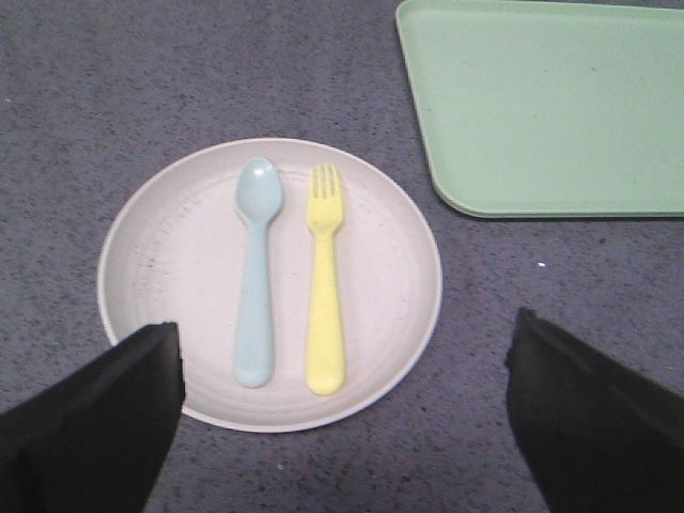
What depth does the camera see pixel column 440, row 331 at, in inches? I'd say 12.6 inches.
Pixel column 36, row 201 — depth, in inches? 13.8 inches from the camera.
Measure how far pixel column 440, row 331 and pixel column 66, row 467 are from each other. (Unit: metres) That's roughly 0.269 metres.
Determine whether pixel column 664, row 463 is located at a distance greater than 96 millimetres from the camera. No.
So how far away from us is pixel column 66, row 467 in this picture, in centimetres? It's 7.2 centimetres away.
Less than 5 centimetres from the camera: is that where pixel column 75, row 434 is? No.
